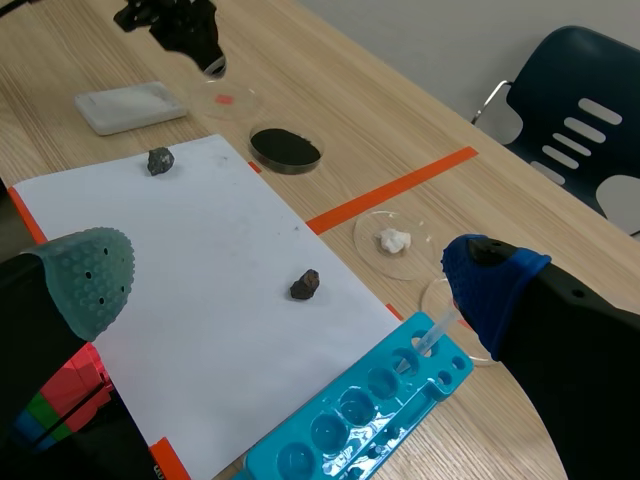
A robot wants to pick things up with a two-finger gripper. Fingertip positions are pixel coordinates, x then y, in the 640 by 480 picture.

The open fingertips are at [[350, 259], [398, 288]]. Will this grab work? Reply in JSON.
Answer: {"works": false, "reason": "misses"}

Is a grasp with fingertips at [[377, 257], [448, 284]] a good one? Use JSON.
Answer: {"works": false, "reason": "misses"}

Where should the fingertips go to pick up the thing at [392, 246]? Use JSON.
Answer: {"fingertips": [[370, 231], [415, 257]]}

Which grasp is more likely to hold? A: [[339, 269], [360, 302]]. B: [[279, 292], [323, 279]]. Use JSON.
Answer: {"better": "B", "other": "misses"}

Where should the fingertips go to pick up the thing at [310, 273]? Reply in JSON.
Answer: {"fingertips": [[293, 274], [316, 307]]}

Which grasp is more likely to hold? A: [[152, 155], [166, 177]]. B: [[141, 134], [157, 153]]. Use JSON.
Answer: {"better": "A", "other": "misses"}

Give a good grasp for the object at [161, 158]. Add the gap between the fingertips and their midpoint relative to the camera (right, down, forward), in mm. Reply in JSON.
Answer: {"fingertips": [[142, 170], [177, 158]], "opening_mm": 38, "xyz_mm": [-167, -74, 393]}

